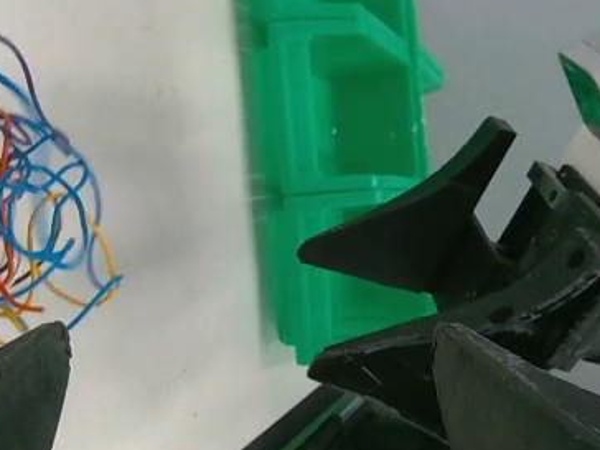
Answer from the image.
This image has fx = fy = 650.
Prompt: How far is pixel (241, 98) from where the picture was taken? Use centimetres.
Response: 46.3 cm.

Prompt: Looking at this photo, what's the depth of pixel (595, 262)? Use centimetres.
Response: 22.5 cm.

Prompt: Estimate depth: pixel (149, 89). Use centimetres.
Response: 36.4 cm.

Prompt: Pixel (266, 295) or pixel (579, 101): which one is farther away from the camera?
Response: Pixel (266, 295).

Prompt: Let me know whether pixel (585, 71) is farther from the camera than 14 cm.
Response: Yes.

Prompt: How far does the camera sit from pixel (399, 139)? Use centimetres.
Response: 59.1 cm.

